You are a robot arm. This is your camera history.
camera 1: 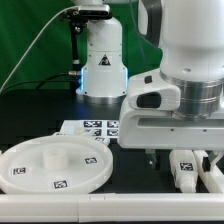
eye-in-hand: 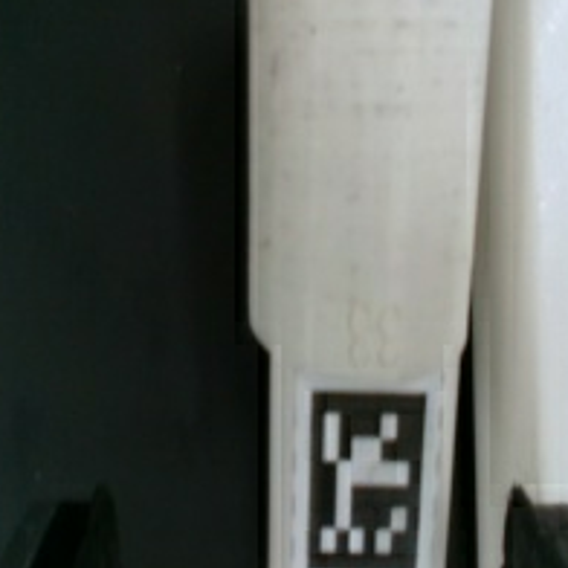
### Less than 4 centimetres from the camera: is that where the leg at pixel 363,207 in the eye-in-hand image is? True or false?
false

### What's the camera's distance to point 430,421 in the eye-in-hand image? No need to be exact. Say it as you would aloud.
eight centimetres

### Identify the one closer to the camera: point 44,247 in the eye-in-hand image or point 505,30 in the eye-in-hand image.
point 505,30 in the eye-in-hand image

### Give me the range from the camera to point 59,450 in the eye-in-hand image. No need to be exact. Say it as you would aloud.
twelve centimetres

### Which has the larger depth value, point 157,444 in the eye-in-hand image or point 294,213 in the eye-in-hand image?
point 157,444 in the eye-in-hand image

